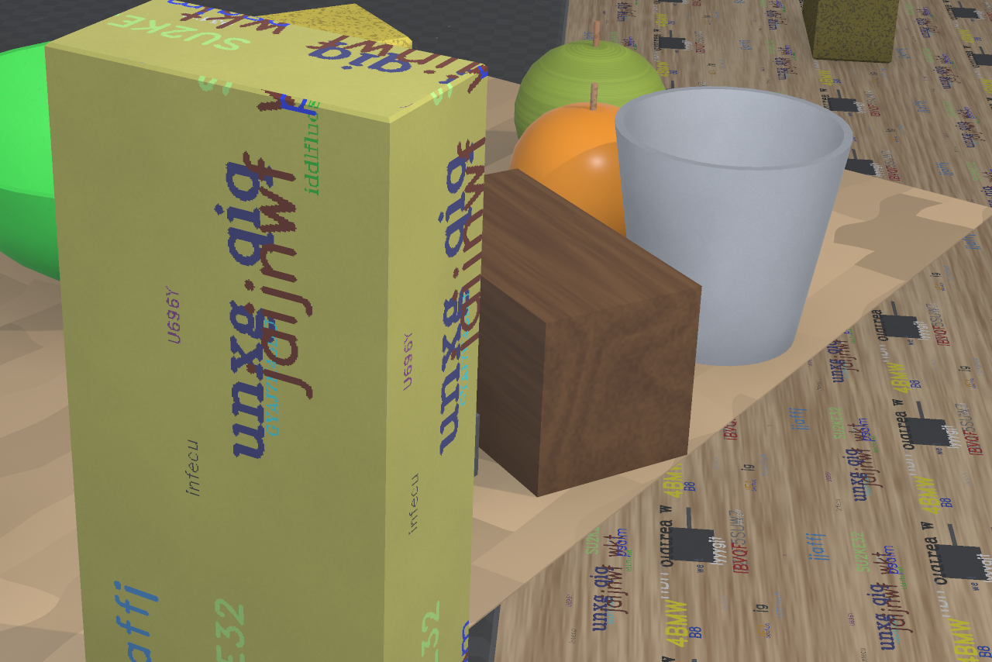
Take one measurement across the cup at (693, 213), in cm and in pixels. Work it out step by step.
Real size ≈ 6.9 cm
Opposite edges: (622, 193), (819, 251)
Apparent size = √((819 − 622)² + (251 − 193)²) = 205 px
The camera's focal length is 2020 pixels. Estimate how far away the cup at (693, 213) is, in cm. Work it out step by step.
Depth = focal length × real size ÷ apparent size = 2020 × 6.9 ÷ 205 = 68.0 cm
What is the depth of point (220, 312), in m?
0.430
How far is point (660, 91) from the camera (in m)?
0.713
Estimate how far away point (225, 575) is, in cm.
46.0
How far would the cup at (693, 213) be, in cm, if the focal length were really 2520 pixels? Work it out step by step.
Depth = focal length × real size ÷ apparent size = 2520 × 6.9 ÷ 205 = 84.8 cm
